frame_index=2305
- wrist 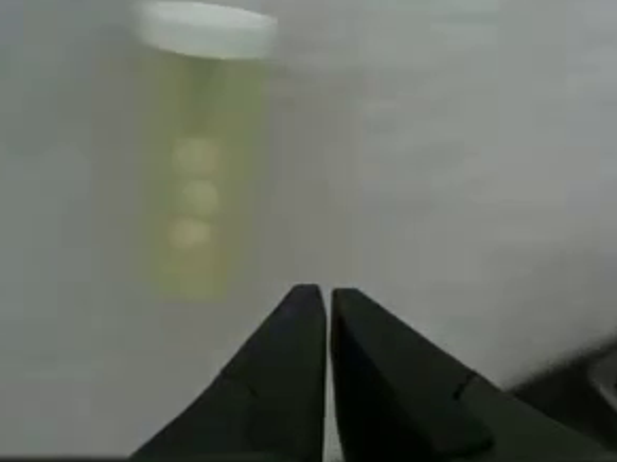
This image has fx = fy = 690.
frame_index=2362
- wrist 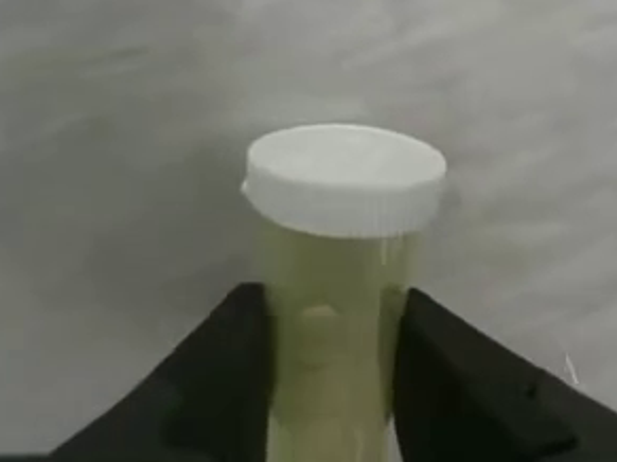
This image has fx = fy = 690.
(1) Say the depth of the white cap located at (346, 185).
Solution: 8.5 cm.
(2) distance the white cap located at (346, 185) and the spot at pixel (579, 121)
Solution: It comes to 5.2 cm.
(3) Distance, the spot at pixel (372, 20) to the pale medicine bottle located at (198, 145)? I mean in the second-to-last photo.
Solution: I'd say 4.9 cm.
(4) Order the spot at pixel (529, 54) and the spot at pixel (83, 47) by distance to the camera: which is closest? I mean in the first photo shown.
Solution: It looks like the spot at pixel (83, 47) is nearer.
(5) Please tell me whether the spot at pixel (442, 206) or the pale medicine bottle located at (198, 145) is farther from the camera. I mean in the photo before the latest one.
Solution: The spot at pixel (442, 206) is further.
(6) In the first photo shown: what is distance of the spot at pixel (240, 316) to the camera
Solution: I'd estimate 18.4 cm.
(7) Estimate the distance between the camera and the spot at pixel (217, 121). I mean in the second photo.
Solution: 9.9 cm or so.
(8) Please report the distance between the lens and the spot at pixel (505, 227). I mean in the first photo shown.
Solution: The depth is 19.3 cm.
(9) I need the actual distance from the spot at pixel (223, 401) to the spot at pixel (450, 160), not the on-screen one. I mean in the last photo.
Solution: roughly 6.1 cm
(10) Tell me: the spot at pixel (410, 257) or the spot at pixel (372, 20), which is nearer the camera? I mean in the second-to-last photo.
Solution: Looks like the spot at pixel (372, 20).
